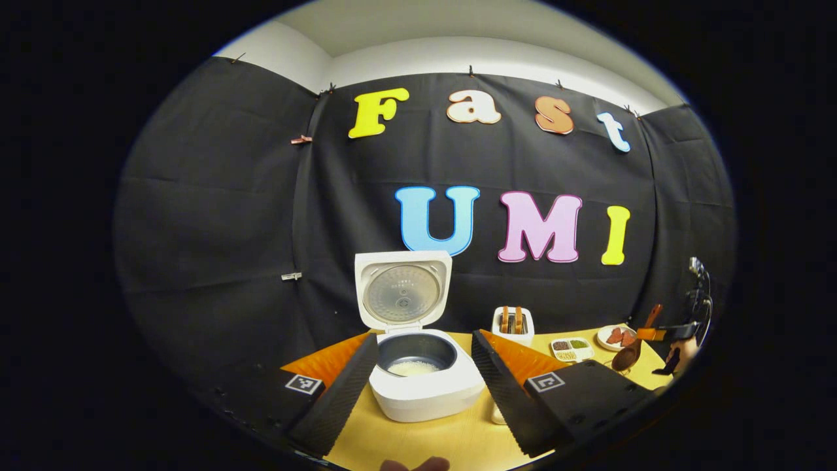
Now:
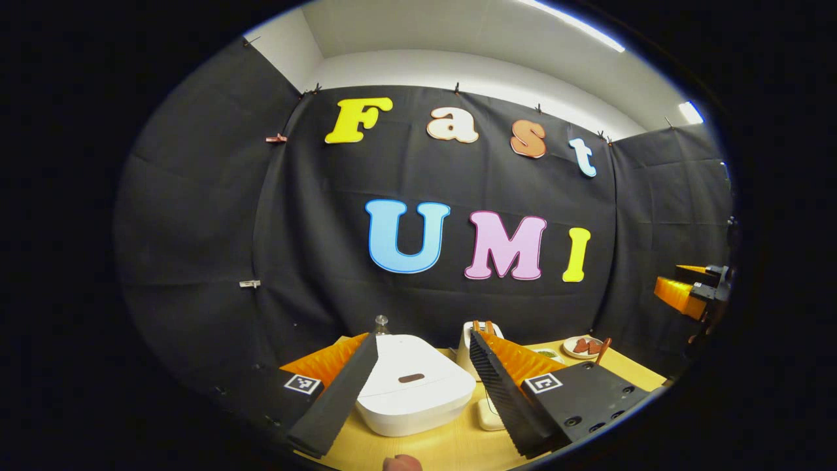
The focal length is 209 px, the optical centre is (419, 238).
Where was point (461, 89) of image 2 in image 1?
[476, 71]
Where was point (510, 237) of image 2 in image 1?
[544, 217]
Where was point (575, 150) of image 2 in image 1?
[605, 124]
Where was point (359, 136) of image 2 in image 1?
[381, 128]
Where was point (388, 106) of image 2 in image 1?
[405, 96]
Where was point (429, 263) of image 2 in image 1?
[462, 247]
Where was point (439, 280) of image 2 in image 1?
[473, 264]
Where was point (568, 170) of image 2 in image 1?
[600, 145]
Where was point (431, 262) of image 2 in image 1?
[464, 246]
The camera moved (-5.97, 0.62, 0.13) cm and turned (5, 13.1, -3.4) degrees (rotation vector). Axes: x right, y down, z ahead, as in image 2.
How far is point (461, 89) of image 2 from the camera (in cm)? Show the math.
Same point in image 1: (476, 71)
Lens distortion: too large to triangulate
Estimated depth ≈ 86.8 cm
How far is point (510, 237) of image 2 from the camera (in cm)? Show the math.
Same point in image 1: (544, 217)
Lens distortion: too large to triangulate
Estimated depth ≈ 81.8 cm
